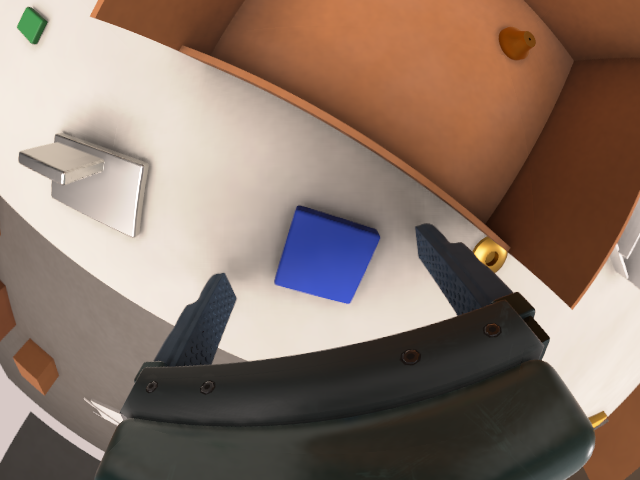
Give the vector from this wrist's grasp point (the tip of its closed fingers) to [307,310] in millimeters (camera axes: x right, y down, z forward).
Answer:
(-9, 35, 32)

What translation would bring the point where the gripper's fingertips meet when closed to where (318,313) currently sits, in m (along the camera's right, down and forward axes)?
(-0.001, 0.037, 0.033)

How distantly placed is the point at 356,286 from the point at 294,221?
55 mm

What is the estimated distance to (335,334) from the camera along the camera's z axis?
0.19 metres

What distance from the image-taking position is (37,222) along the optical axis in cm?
15.4

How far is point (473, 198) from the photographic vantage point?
14.9 centimetres

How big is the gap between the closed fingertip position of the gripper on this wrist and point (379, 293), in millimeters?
53

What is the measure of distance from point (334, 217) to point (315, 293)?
4.8cm

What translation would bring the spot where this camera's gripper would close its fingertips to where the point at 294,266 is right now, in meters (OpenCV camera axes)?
(-0.015, 0.001, 0.004)

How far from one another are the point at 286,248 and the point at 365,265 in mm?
47

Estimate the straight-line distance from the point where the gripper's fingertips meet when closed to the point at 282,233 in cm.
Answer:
3.0

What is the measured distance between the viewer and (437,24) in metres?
0.11

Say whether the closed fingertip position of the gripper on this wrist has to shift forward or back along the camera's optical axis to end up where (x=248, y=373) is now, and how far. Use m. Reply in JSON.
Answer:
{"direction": "back", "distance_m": 0.091}

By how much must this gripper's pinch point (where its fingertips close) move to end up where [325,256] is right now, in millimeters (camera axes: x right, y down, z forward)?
(3, -5, 2)

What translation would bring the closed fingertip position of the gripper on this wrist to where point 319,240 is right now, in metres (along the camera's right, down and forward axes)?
(-0.001, -0.014, -0.002)

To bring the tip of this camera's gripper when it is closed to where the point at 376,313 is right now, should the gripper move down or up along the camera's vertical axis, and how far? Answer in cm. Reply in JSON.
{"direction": "down", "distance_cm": 3.8}

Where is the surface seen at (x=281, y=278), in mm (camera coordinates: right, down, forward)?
(-23, 23, 160)

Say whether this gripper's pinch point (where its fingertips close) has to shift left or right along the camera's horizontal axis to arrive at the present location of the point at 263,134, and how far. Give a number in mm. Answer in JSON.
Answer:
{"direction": "left", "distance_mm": 31}

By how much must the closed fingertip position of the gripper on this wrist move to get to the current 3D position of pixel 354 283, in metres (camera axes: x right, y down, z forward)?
(0.020, 0.012, 0.009)

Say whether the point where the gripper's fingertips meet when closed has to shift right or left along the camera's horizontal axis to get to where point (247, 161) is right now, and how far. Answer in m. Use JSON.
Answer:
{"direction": "left", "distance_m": 0.041}
